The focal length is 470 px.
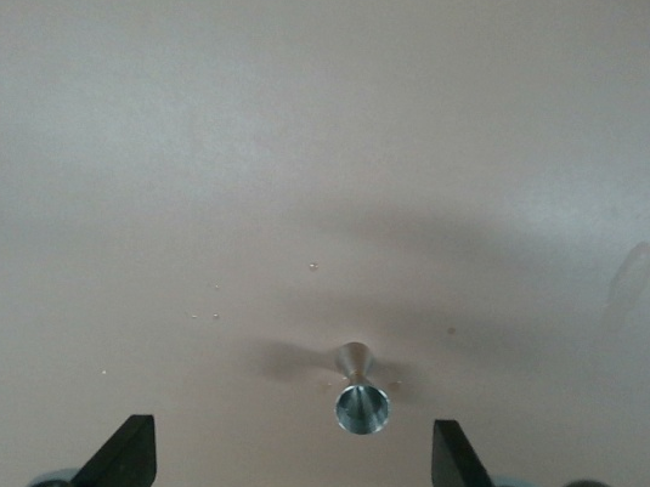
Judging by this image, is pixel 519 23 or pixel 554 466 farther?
pixel 554 466

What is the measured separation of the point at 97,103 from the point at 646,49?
560 mm

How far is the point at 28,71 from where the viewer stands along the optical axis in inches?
18.90

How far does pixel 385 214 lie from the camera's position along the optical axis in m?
0.50

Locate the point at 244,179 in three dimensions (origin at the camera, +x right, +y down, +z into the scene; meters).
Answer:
(-0.084, -0.067, 0.495)

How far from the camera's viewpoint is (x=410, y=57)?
48.1 centimetres

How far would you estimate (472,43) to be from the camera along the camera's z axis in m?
0.48

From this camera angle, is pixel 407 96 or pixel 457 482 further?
pixel 407 96

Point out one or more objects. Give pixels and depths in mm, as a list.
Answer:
- jigger [361, 401]: 419 mm

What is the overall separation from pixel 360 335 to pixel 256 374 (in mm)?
124

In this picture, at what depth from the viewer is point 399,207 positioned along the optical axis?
500 millimetres

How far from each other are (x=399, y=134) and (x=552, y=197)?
17.6cm

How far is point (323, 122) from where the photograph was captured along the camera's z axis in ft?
1.60

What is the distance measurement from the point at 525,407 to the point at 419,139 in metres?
0.33

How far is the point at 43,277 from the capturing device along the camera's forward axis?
507 millimetres

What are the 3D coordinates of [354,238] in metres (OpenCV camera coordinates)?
(0.031, -0.005, 0.504)

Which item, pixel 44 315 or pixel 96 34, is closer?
pixel 96 34

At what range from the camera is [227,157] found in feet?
1.61
